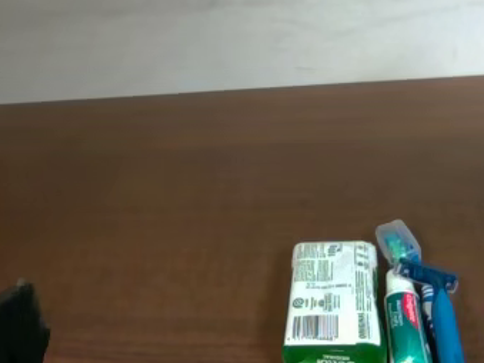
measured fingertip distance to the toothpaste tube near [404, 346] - 19.2 centimetres
